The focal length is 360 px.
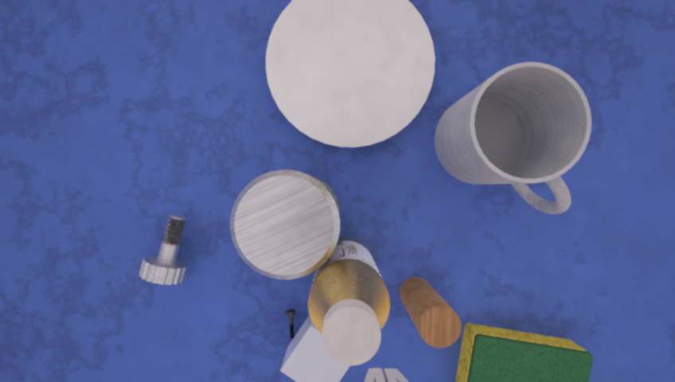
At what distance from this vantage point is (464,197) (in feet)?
1.15

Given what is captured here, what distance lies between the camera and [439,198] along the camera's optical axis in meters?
0.35

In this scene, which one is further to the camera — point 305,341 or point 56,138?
point 56,138

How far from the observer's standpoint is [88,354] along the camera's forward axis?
35.3 cm

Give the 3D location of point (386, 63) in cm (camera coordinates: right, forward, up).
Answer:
(4.6, 34.4, 12.1)

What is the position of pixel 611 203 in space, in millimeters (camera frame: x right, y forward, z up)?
(263, 348, -12)

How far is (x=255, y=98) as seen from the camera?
0.35 meters

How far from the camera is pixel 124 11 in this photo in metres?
0.35

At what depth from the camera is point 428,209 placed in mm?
349

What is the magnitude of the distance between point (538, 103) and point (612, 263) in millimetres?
179

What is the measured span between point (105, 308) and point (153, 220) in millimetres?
98

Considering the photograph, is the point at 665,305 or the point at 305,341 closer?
the point at 305,341

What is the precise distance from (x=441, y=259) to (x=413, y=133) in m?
0.12

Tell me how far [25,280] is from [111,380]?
5.02 inches

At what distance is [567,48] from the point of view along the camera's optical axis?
347mm

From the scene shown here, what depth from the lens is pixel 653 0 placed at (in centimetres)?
34.6
